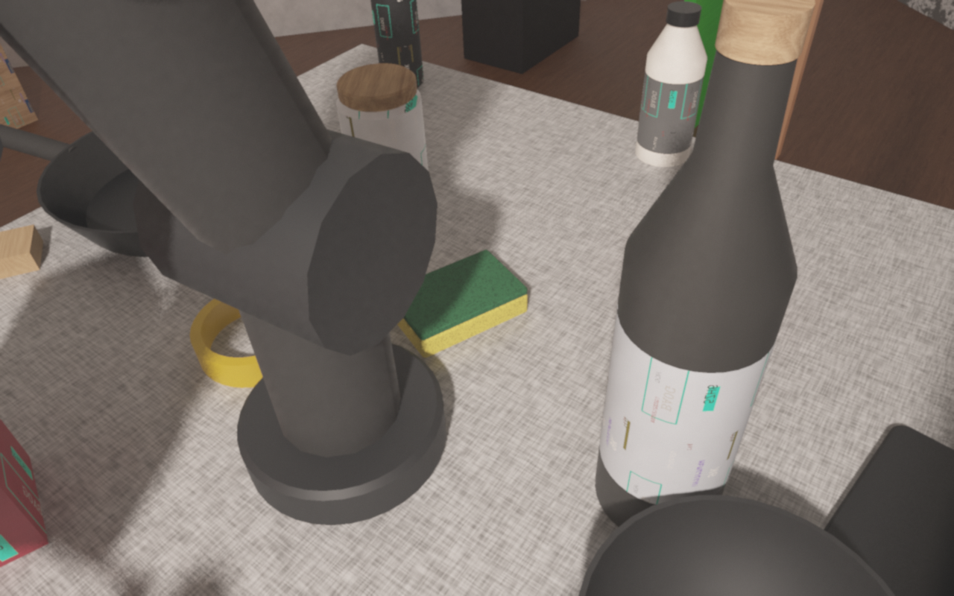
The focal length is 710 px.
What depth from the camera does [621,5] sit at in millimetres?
3450

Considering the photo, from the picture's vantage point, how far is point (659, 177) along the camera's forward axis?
712 millimetres

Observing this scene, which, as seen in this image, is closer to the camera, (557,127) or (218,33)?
(218,33)

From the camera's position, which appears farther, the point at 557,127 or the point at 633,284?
the point at 557,127

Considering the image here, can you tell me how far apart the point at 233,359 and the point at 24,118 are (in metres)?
2.809

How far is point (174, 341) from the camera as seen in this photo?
1.846 feet

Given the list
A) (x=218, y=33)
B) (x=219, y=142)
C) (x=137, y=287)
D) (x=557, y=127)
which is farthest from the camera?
(x=557, y=127)

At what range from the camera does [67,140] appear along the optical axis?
8.679 feet

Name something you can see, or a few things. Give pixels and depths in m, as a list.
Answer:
- bottle [705, 279]: 0.293 m

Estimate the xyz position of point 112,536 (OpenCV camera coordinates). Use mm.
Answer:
(-224, 147, 437)

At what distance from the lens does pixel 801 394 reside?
49.9 cm

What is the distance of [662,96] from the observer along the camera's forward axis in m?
0.678

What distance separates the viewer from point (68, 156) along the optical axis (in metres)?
0.708

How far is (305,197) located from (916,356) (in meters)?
0.460

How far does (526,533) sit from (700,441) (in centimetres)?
13.1

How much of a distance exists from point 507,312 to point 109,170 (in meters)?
0.469

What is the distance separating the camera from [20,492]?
1.394 ft

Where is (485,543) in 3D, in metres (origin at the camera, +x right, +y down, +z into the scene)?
(0.005, 0.147, 0.424)
